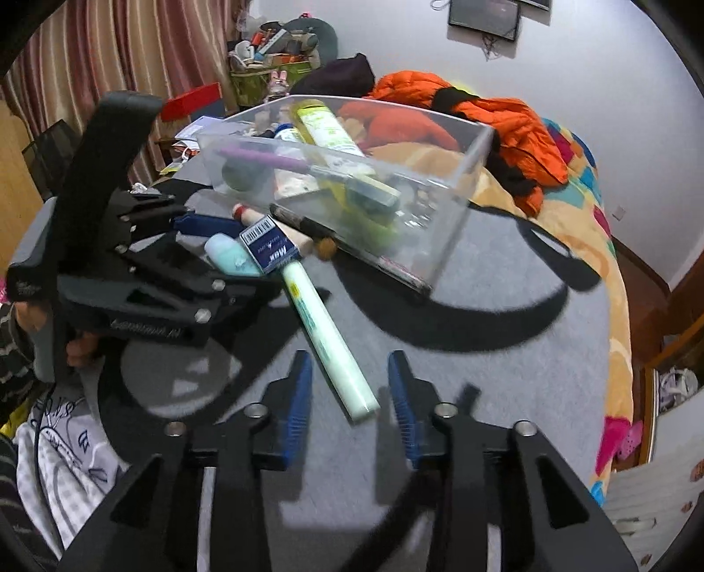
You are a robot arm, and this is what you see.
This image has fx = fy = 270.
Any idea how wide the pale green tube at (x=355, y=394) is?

0.6 inches.

